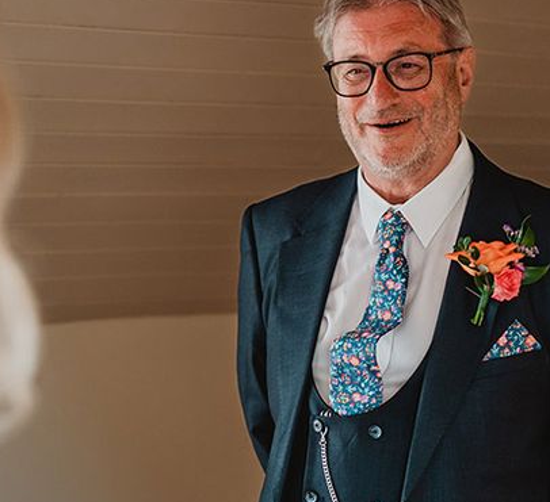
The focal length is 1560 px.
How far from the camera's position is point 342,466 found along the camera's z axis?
2202 millimetres

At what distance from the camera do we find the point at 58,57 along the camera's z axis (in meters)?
3.19

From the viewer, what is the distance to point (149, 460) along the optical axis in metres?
4.30

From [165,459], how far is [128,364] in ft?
0.98

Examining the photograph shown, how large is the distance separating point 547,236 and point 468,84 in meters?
0.29

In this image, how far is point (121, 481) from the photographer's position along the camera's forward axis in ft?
13.9

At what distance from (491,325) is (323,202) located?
38 centimetres

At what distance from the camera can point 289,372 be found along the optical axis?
2.30m

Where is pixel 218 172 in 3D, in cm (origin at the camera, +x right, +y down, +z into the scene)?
(-14, -19, 380)

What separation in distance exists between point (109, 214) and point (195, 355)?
0.76m

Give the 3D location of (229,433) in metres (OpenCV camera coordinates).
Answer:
(-0.13, 0.52, 4.46)

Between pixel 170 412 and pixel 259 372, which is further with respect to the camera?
pixel 170 412

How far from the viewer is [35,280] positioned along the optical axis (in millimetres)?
3891

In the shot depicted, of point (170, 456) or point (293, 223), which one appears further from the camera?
point (170, 456)

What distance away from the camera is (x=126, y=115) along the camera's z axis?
343 centimetres

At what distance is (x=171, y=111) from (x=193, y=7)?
34 cm

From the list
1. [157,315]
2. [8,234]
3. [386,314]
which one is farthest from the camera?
[157,315]

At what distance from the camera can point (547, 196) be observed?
2.30 m

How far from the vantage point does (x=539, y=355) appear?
87.0 inches

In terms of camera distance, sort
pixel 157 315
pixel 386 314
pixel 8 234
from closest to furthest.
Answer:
1. pixel 386 314
2. pixel 8 234
3. pixel 157 315

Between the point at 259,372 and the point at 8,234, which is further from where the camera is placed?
the point at 8,234

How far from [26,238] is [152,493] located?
0.99 meters

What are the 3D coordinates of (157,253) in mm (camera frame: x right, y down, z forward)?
(-302, 7, 4027)
